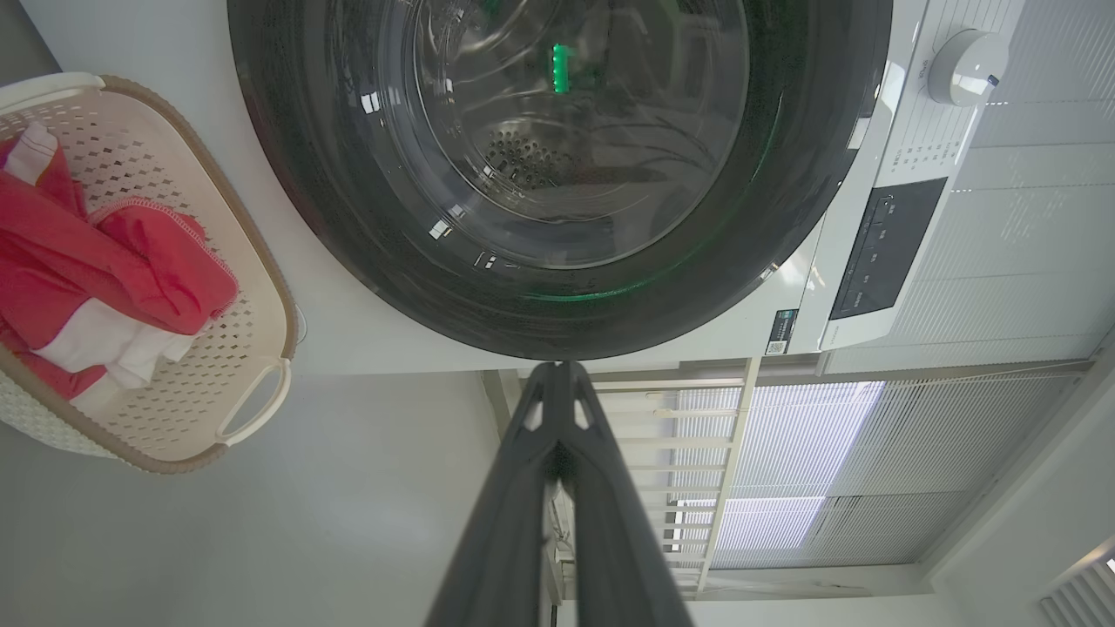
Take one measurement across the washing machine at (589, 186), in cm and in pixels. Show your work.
True size ≈ 58.6 cm
Endpoints: (282, 186), (949, 186)
Size in pixels = 949 - 282 = 667 px
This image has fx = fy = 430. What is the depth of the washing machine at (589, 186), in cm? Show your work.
Depth = focal length * true size / size in pixels = 430 * 58.6 / 667 = 37.8 cm
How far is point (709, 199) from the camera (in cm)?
35.8
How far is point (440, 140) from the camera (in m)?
0.399
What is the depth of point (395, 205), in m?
0.368
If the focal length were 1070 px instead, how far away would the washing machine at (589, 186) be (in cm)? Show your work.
Depth = focal length * true size / size in pixels = 1070 * 58.6 / 667 = 94.0 cm
